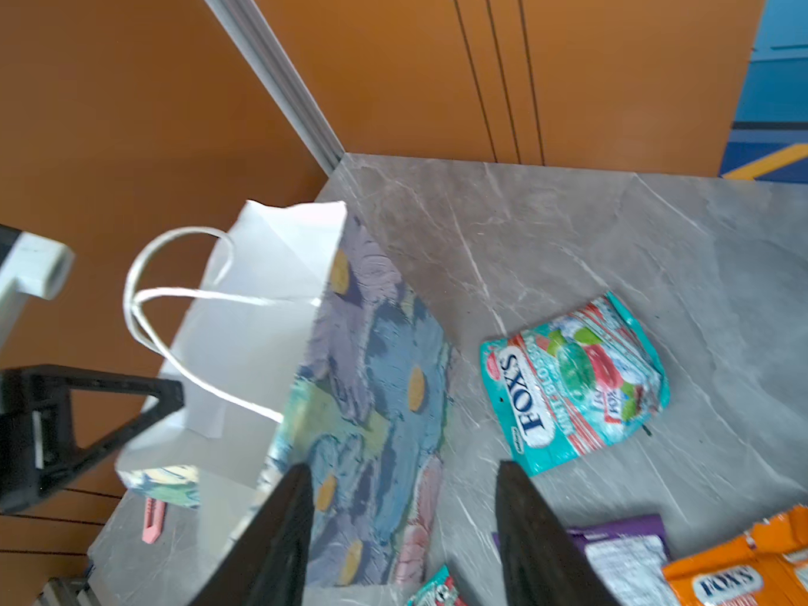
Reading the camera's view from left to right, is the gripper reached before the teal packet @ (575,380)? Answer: Yes
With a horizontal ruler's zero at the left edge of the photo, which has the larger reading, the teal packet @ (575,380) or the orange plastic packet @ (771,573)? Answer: The orange plastic packet
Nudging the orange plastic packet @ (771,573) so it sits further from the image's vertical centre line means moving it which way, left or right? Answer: Right
